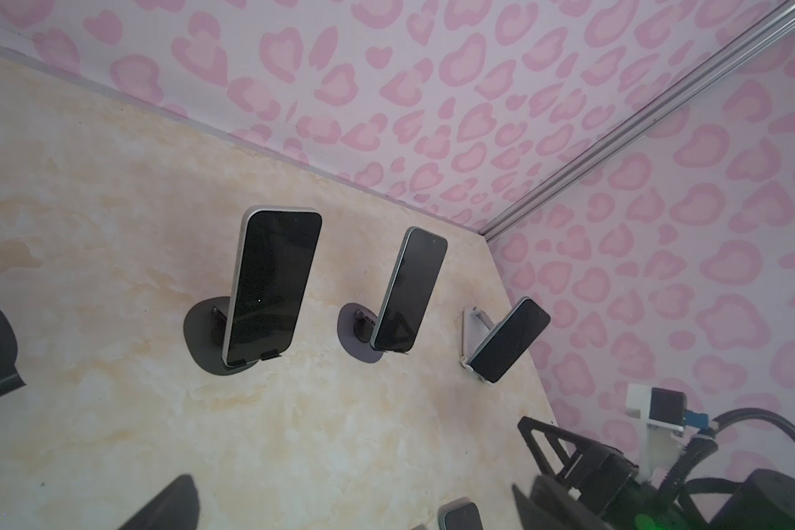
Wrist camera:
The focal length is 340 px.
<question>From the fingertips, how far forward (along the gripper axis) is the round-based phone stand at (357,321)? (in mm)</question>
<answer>363</answer>
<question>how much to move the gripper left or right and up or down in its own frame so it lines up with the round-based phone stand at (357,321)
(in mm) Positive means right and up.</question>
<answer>2, -158</answer>
